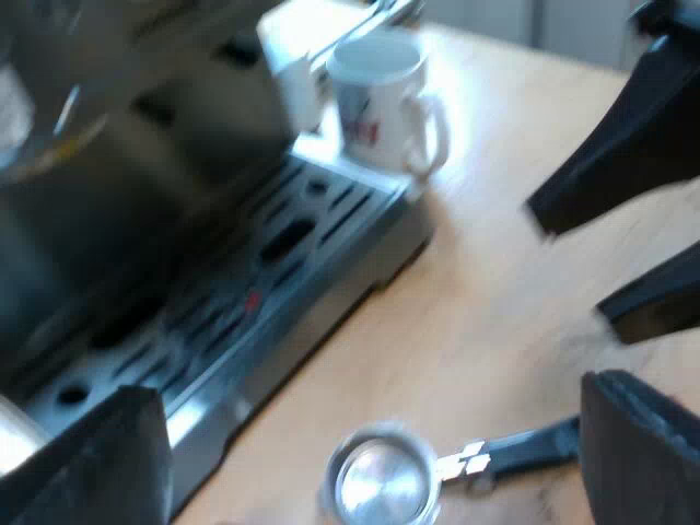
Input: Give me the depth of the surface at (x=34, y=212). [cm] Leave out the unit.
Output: 38
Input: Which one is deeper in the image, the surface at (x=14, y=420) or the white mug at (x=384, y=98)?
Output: white mug at (x=384, y=98)
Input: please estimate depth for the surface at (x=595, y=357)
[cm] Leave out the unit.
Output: 43
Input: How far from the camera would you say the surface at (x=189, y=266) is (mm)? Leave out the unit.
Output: 442
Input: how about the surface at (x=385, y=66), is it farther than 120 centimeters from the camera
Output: No
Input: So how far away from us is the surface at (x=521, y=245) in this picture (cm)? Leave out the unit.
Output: 51
